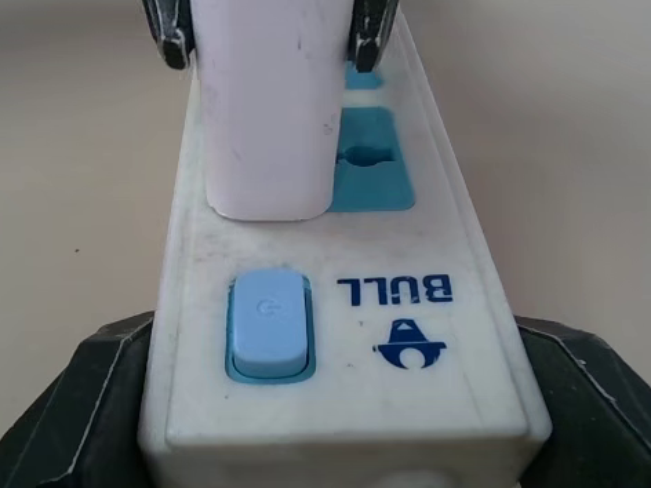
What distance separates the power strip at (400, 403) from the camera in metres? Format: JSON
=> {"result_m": 0.073}
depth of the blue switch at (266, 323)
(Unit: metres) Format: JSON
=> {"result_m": 0.077}
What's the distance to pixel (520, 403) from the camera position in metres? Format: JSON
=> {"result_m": 0.074}
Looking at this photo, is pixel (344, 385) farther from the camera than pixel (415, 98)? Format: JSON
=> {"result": false}
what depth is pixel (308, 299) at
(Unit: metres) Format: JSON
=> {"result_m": 0.084}
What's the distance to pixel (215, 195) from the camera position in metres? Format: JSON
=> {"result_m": 0.094}
